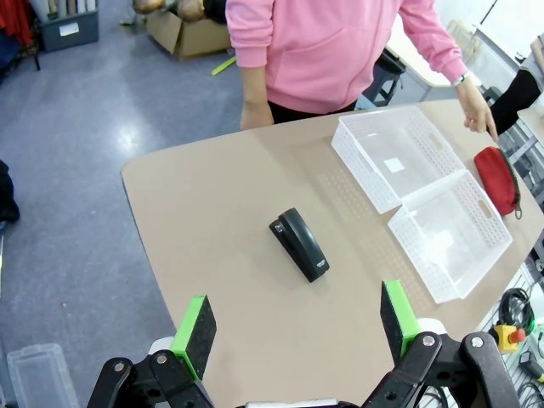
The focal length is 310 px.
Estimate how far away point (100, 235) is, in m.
1.298
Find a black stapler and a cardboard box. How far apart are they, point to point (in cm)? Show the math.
Black stapler: at (290, 229), depth ≈ 47.0 cm
Cardboard box: at (184, 38), depth ≈ 189.1 cm
Offset in the image plane ≈ 140.2 cm
Depth offset = 189.1 - 47.0 = 142.1 cm
Total distance = √(offset in the image plane² + depth offset²) = √(140.2² + 142.1²) = 199.6 cm
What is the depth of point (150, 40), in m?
2.173
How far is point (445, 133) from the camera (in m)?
0.840
